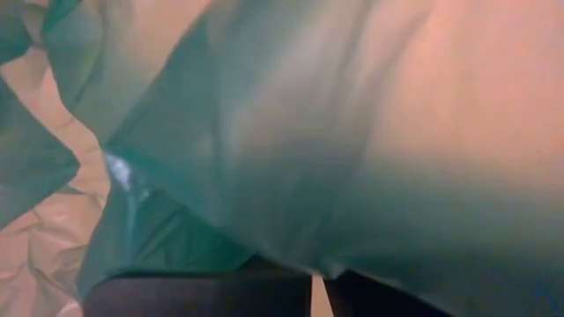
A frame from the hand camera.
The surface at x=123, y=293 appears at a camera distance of 0.04 metres.
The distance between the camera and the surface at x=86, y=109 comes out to 0.14 metres.
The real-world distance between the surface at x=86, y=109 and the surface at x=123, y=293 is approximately 0.14 metres.
